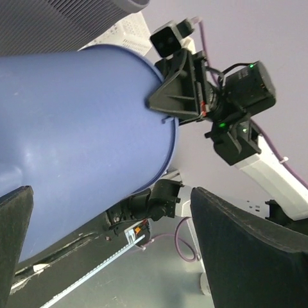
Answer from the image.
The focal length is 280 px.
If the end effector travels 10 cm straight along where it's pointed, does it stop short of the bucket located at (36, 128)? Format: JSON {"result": false}
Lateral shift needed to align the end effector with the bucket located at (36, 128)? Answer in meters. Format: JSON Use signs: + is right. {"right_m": -0.061}
